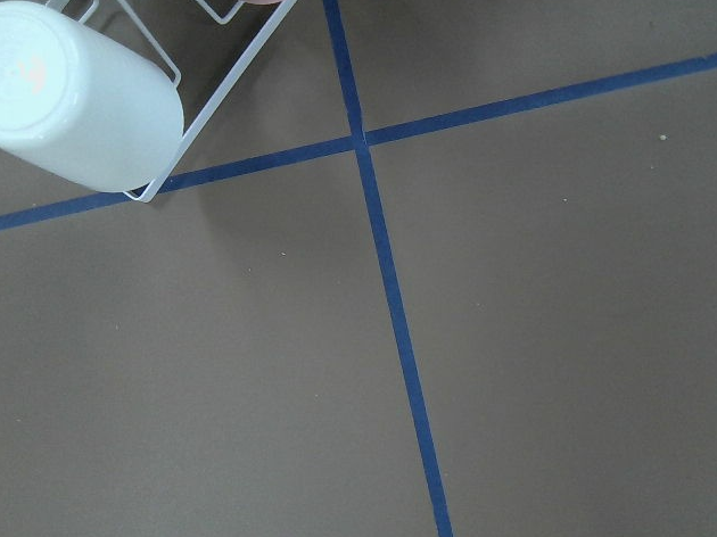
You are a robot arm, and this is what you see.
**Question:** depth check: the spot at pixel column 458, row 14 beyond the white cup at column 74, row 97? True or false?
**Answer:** True

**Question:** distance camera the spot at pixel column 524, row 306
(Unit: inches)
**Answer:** The z-distance from the camera to the spot at pixel column 524, row 306 is 14.0 in.

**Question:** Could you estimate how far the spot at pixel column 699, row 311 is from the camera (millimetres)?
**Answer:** From the lens, the spot at pixel column 699, row 311 is about 351 mm away.

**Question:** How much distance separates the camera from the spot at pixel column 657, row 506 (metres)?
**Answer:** The range from the camera to the spot at pixel column 657, row 506 is 0.355 m.

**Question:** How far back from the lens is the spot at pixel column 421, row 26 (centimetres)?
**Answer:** In this image, the depth of the spot at pixel column 421, row 26 is roughly 35.3 cm.

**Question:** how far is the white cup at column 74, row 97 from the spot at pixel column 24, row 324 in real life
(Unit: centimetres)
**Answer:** The distance of the spot at pixel column 24, row 324 from the white cup at column 74, row 97 is about 23.3 cm.

